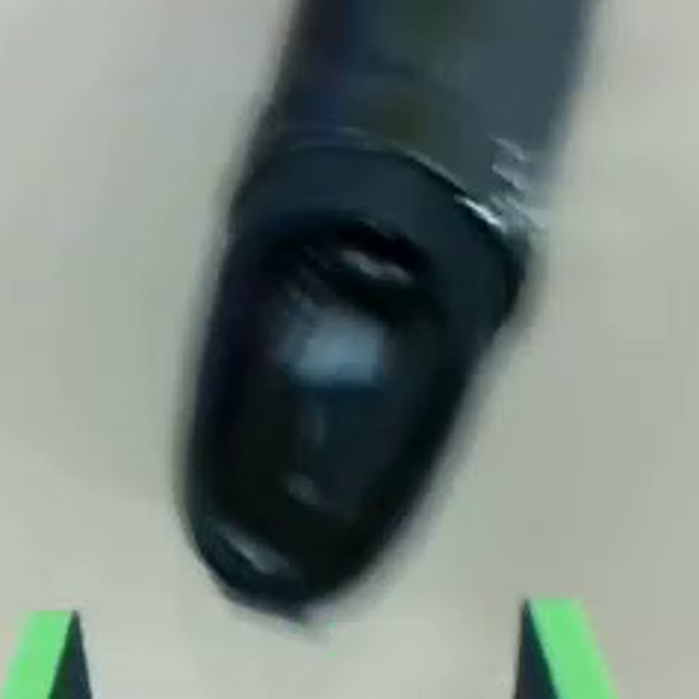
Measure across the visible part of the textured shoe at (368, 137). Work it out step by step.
Real span: about 6.9 cm
Edge pixels: (268, 106), (542, 191)
Span in the image = sqrt((542 - 268)^2 + (191 - 106)^2) = 287 px
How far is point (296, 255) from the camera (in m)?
0.233
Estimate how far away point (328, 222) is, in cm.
22.7
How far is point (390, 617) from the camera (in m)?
0.355
